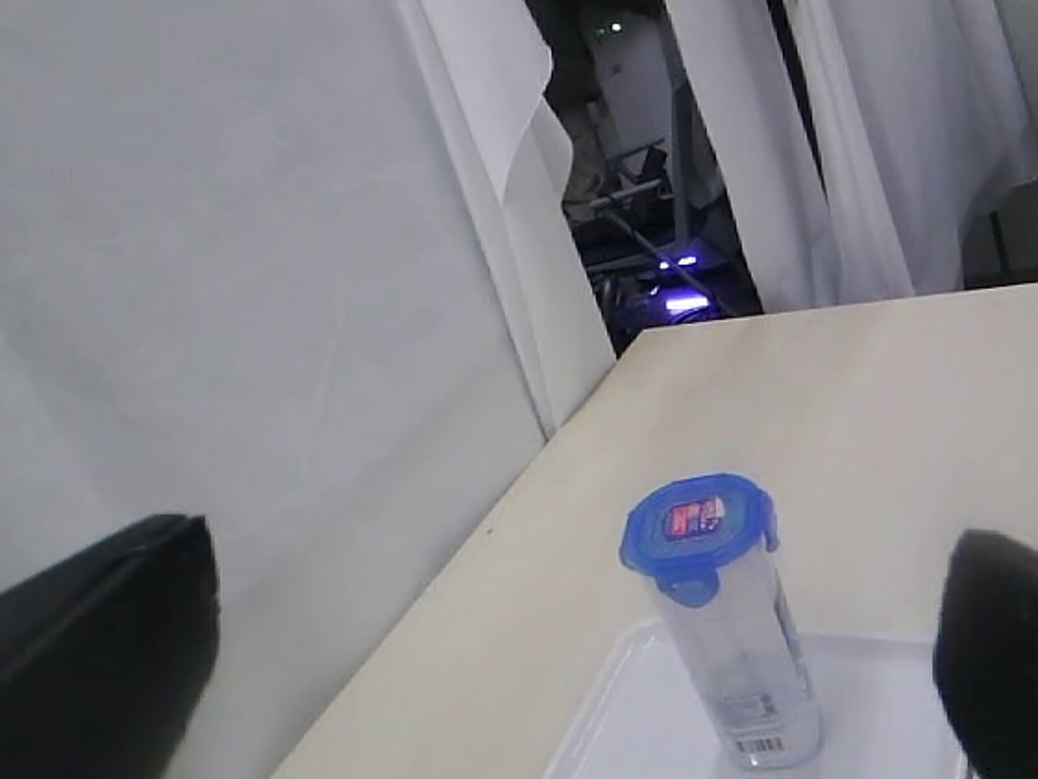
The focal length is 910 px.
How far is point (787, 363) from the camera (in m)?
1.029
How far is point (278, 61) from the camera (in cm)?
79.2
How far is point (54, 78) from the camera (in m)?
0.637
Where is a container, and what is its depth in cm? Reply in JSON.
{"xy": [744, 670], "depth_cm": 52.3}
